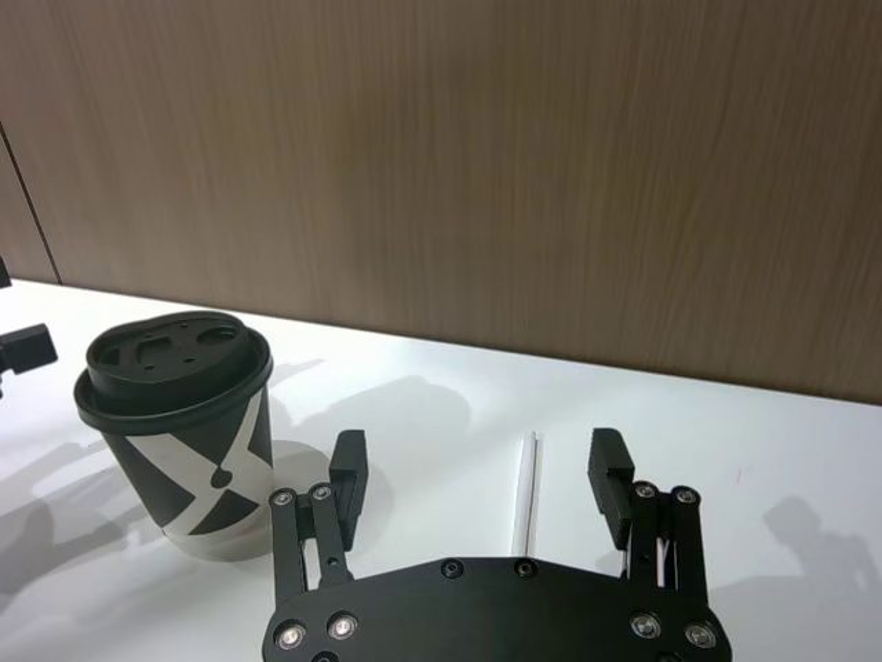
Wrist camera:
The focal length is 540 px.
<question>The cup located at (186, 415) — how long is it?</question>
<answer>4.7 inches</answer>
<question>Width across the cup located at (186, 415), please.</question>
<answer>3.1 inches</answer>
<question>The cup located at (186, 415) and the straw located at (527, 488): distance?</question>
<answer>7.5 inches</answer>
